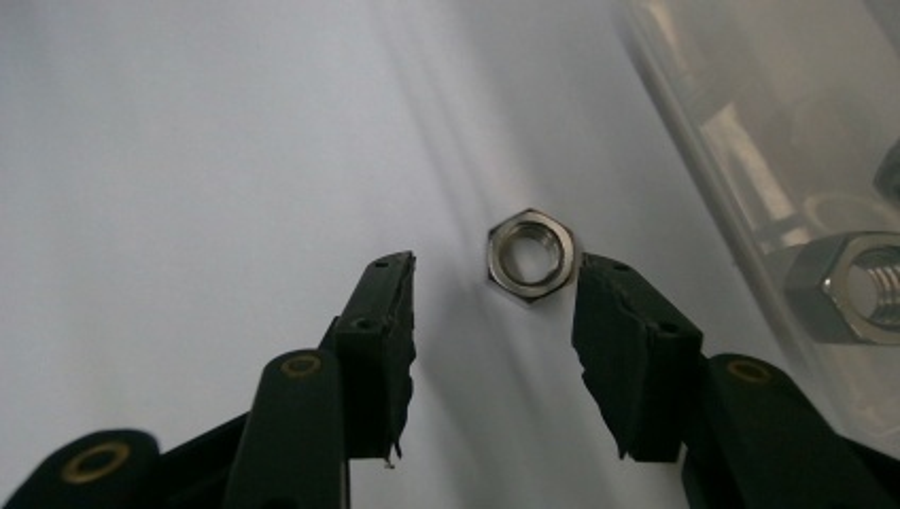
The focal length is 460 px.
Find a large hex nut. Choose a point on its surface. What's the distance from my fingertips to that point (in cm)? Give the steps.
Where the fingertips would meet: at (485, 281), depth ≈ 11.2 cm
Large hex nut: at (839, 323), depth ≈ 8.7 cm
Ahead = object depth - fingertip depth = 8.7 - 11.2 = -2.5 cm
Right of the fingertips ≈ 6.5 cm
Down from the fingertips ≈ 0.7 cm
Total distance = sqrt(ahead^2 + right^2 + down^2) = sqrt((-2.5)^2 + 6.5^2 + 0.7^2) = 7.0 cm
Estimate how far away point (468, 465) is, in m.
0.115
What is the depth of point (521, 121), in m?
0.130
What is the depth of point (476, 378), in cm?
11.9
